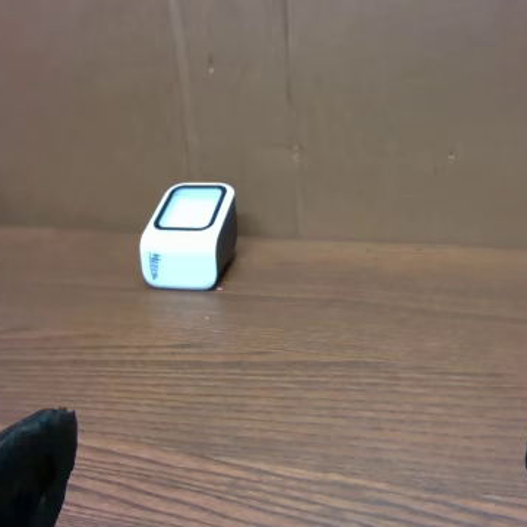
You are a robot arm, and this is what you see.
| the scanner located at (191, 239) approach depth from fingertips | 16 inches |
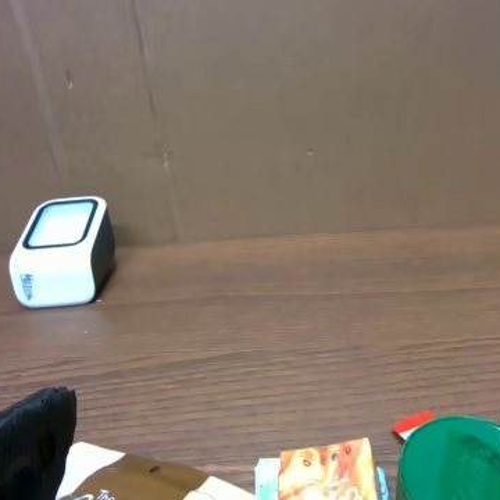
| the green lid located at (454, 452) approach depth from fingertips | 3 inches |
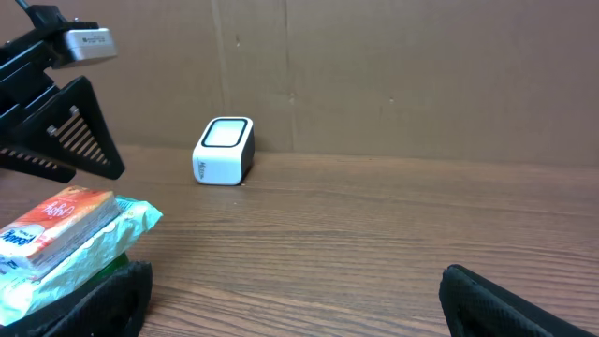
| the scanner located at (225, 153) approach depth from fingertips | 16 inches |
